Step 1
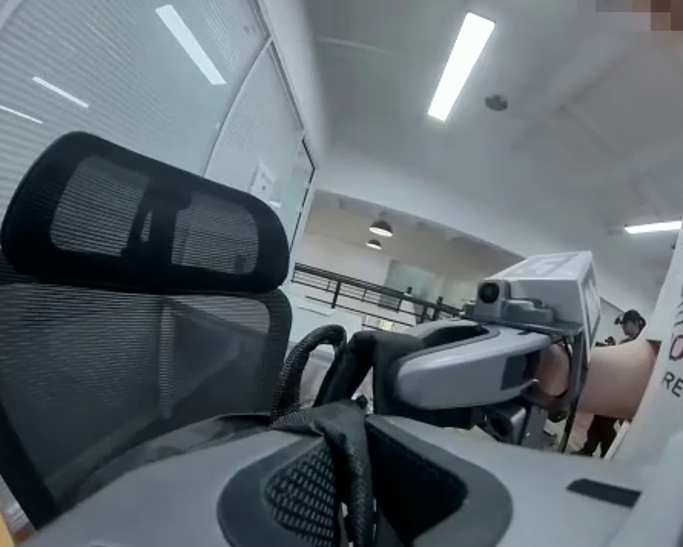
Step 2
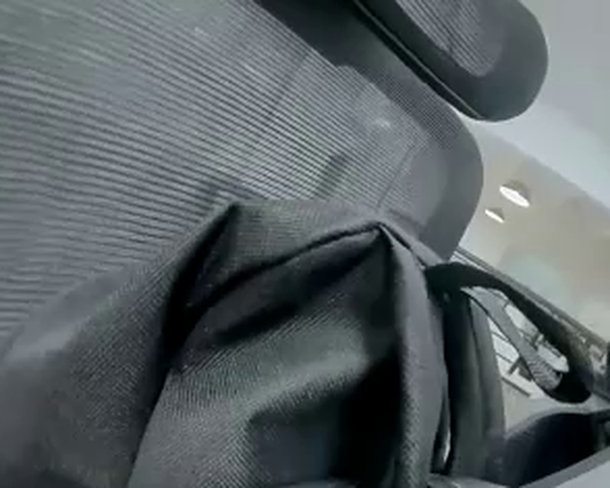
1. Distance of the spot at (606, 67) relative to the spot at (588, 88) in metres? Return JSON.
{"result_m": 0.27}
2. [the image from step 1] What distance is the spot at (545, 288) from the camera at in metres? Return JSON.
{"result_m": 0.13}
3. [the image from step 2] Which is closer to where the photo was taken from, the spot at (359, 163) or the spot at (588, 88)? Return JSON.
{"result": "spot at (359, 163)"}
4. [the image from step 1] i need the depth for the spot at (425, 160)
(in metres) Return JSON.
{"result_m": 3.00}
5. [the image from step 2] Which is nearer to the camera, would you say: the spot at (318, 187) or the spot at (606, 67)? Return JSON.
{"result": "spot at (318, 187)"}
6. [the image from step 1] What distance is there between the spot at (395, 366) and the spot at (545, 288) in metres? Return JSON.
{"result_m": 0.13}
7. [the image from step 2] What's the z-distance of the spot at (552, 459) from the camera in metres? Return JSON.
{"result_m": 0.10}
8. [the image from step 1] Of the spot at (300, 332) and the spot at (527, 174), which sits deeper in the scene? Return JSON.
{"result": "spot at (527, 174)"}
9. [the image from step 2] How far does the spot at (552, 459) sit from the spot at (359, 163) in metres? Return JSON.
{"result_m": 0.29}
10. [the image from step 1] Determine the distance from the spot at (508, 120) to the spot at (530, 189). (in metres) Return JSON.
{"result_m": 1.18}
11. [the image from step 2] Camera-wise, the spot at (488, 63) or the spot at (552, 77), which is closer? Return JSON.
{"result": "spot at (488, 63)"}
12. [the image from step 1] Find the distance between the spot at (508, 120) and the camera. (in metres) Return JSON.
{"result_m": 2.25}
